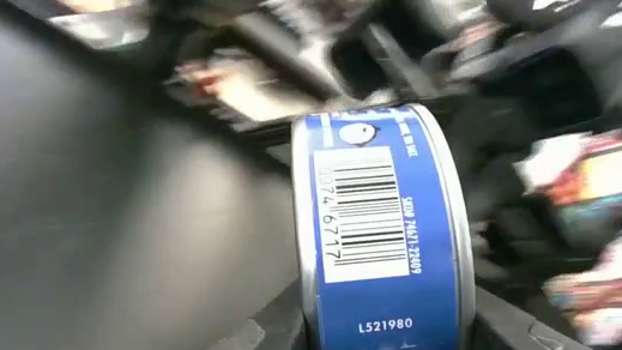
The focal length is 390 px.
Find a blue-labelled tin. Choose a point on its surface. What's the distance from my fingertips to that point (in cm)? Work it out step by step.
Where the fingertips would meet: pixel (382, 287), depth ≈ 11.0 cm
Blue-labelled tin: pixel (384, 235), depth ≈ 7.9 cm
Forward = object depth - fingertip depth = 7.9 - 11.0 = -3.1 cm
Right of the fingertips ≈ -0.2 cm
Down from the fingertips ≈ -1.6 cm
Straight-line distance = √(forward² + right² + down²) = √((-3.1)² + (-0.2)² + (-1.6)²) = 3.5 cm
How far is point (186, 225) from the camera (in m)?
0.294
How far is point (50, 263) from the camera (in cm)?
21.1
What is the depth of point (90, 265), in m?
0.223
